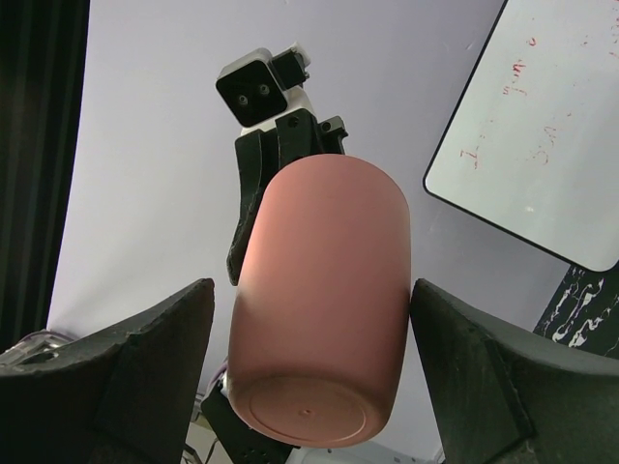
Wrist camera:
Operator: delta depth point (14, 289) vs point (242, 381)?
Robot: 1967 millimeters.
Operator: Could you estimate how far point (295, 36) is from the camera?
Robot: 632 millimeters.
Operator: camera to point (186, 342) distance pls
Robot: 114 millimeters.
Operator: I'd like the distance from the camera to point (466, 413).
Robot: 91 millimeters.
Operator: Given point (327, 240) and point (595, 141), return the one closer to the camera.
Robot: Point (327, 240).
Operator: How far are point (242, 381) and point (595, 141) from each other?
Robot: 557 millimeters.
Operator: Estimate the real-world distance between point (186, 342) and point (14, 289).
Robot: 2566 millimeters.
